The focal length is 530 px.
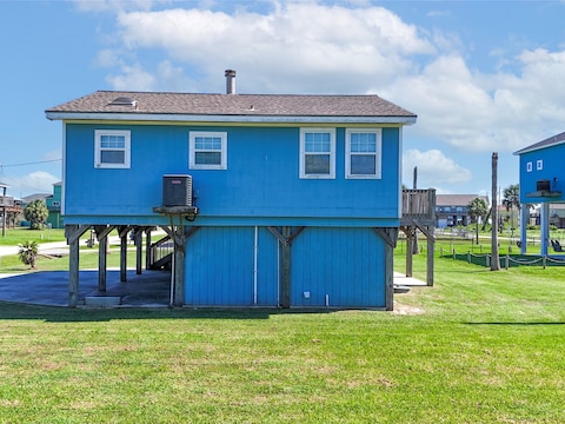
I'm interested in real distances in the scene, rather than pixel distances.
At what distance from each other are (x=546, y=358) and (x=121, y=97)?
37.4 ft

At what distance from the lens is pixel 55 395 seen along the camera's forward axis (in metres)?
6.28

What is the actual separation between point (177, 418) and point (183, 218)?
7572 mm

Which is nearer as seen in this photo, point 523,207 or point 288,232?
point 288,232

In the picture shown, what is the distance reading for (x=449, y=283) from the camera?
730 inches

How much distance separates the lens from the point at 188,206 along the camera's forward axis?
12.2 meters

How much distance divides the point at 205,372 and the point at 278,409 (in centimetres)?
168

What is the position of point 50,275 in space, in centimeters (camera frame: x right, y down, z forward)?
(-894, 242, 1989)

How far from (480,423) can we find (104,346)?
5873 mm

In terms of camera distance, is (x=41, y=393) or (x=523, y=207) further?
(x=523, y=207)

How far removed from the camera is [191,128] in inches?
510

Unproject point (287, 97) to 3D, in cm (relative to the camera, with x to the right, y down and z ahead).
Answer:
(15, -331, 1521)

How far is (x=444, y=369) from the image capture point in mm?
7808

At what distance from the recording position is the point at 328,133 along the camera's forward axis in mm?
13131

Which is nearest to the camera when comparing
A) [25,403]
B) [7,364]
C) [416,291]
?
[25,403]

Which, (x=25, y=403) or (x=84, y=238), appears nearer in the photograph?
(x=25, y=403)

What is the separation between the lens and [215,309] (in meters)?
12.7

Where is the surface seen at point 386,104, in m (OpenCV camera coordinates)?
(2.79, -2.90, 14.28)

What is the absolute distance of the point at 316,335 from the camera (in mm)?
9872

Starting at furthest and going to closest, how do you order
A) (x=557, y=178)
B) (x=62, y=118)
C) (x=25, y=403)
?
(x=557, y=178) > (x=62, y=118) > (x=25, y=403)

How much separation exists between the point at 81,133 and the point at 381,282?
829cm

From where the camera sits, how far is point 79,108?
1269cm

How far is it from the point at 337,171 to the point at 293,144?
1.27 metres
